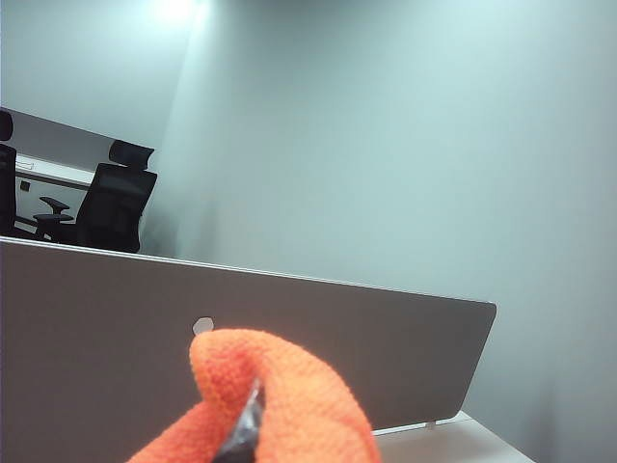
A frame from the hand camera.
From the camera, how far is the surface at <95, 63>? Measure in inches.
138

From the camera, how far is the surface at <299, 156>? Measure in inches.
94

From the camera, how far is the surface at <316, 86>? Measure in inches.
93

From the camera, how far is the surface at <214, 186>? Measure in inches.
124

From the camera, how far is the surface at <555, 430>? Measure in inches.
48

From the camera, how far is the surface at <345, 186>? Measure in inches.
80

